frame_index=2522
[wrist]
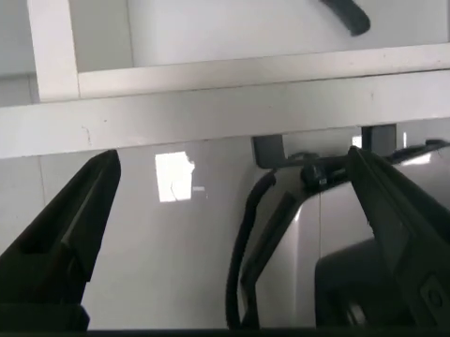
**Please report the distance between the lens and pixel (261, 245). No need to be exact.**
~0.45 metres

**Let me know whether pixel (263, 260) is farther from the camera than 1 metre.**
no

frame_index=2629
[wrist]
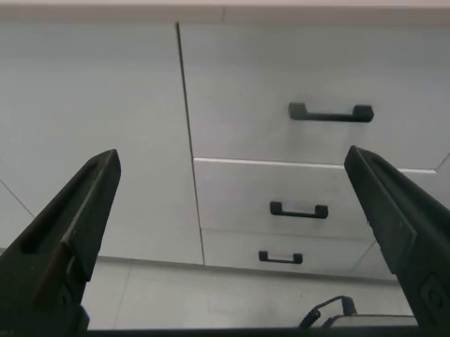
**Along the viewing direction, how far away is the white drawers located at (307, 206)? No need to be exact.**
~0.54 metres

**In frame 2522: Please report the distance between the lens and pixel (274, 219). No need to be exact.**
~0.46 metres

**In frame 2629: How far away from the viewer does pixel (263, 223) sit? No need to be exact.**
~0.60 metres

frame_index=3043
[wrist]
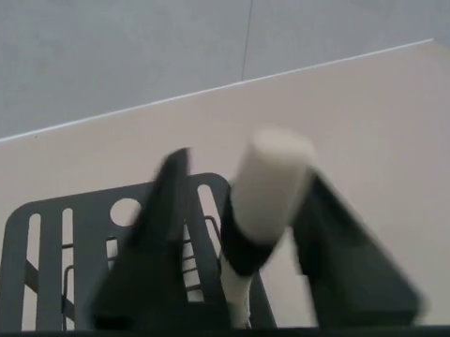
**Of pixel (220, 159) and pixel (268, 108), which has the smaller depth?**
pixel (220, 159)

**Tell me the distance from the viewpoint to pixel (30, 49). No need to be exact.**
~0.40 metres

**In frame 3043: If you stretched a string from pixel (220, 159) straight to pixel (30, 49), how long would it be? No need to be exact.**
~0.30 metres

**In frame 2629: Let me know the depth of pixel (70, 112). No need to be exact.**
~0.41 metres

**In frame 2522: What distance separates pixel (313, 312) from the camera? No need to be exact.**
~0.43 metres

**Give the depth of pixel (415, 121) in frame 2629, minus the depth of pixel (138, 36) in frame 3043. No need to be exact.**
-0.07 metres

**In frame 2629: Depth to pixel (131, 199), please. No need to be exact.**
~0.57 metres

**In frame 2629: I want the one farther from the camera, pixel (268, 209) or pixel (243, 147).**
pixel (268, 209)

